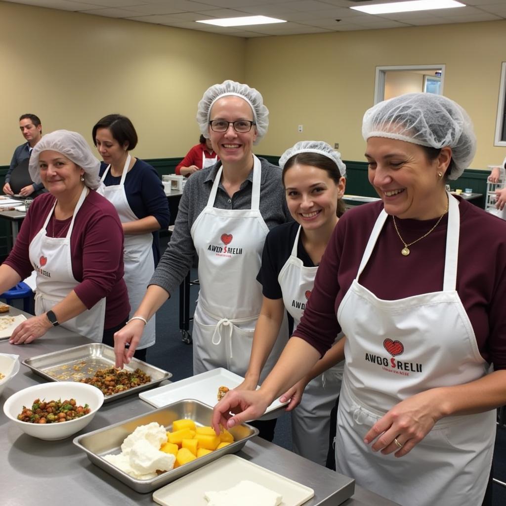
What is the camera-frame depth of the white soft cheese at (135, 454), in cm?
124.4
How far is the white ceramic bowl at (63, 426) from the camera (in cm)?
151.8
